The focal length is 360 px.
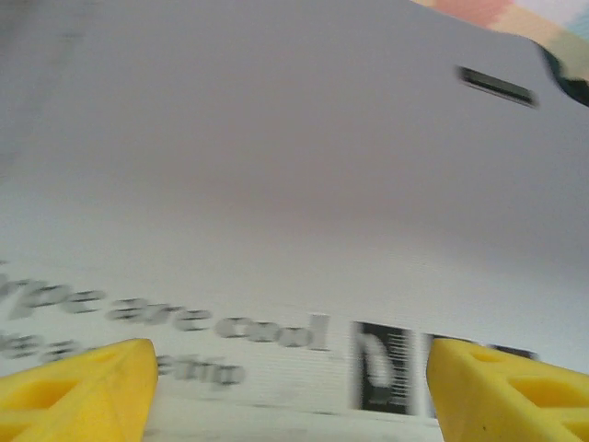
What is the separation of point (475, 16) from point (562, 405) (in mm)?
524

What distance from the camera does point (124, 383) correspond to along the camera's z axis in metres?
0.077

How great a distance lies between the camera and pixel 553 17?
0.452 meters

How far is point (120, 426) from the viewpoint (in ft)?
0.245

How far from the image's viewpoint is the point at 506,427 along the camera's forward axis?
0.201 ft

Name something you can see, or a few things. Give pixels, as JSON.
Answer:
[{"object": "white shell", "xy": [276, 184]}]

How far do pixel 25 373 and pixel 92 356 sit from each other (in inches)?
0.47

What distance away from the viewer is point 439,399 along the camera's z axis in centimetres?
8.7

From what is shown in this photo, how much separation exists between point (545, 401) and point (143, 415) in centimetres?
8.8

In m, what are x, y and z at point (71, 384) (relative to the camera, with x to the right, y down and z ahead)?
(-0.042, 0.031, 0.069)

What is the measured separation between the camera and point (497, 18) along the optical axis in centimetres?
45.6

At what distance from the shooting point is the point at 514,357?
77 mm

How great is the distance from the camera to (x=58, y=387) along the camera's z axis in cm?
7.0

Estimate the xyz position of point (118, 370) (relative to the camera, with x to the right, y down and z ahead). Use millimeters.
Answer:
(-36, 31, 74)
